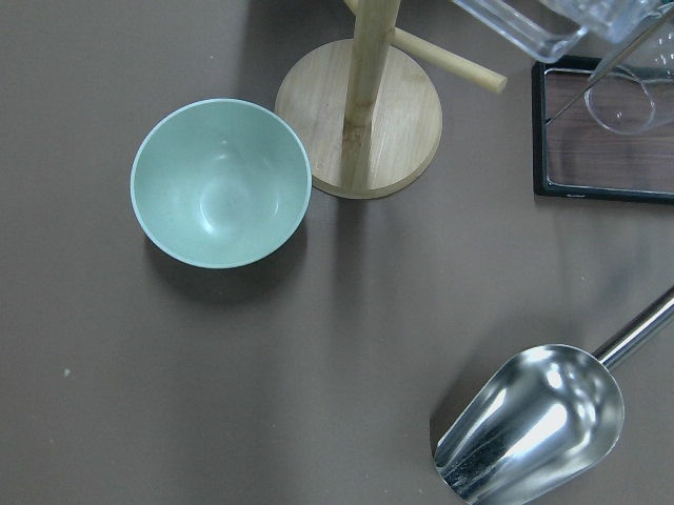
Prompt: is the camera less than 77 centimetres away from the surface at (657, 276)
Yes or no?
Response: Yes.

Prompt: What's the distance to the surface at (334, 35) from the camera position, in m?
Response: 0.46 metres.

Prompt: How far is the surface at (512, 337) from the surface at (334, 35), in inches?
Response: 13 inches.

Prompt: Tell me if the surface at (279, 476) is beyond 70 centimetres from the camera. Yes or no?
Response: No.

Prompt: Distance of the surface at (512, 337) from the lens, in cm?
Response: 41 centimetres.

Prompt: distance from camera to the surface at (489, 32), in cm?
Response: 47 centimetres.

